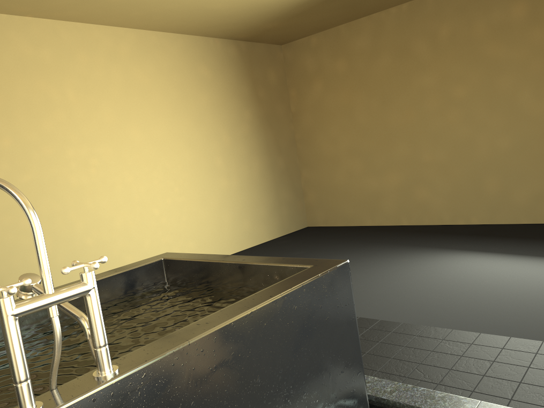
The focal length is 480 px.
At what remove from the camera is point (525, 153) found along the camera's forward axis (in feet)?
16.4

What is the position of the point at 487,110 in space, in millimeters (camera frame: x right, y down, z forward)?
(2351, -1020, 5165)

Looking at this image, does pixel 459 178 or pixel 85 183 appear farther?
pixel 459 178

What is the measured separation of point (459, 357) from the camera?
7.94ft

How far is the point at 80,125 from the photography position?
14.7 feet

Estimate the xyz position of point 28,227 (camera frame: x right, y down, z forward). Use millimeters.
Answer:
(-2092, 200, 4094)

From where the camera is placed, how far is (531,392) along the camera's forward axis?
2.02 metres

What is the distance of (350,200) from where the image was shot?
651 centimetres

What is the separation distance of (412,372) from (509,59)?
12.9 feet

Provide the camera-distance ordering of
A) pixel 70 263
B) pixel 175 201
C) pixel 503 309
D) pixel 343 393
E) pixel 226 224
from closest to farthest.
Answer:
pixel 343 393 → pixel 503 309 → pixel 70 263 → pixel 175 201 → pixel 226 224

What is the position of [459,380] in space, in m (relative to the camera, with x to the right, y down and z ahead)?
(0.86, 0.82, 2.20)

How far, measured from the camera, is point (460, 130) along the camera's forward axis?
5.38m

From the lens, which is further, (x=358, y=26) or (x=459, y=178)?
(x=358, y=26)

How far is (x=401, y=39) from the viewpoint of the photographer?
564cm

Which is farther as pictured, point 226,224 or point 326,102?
point 326,102

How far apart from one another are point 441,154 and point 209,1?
10.2 feet

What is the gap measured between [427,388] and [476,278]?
71.2 inches

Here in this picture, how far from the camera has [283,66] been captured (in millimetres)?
6787

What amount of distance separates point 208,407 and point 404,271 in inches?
124

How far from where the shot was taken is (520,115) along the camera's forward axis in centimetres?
497

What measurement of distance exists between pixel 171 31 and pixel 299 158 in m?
2.59

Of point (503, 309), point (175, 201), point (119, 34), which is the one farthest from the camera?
point (175, 201)

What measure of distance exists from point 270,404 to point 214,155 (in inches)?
180
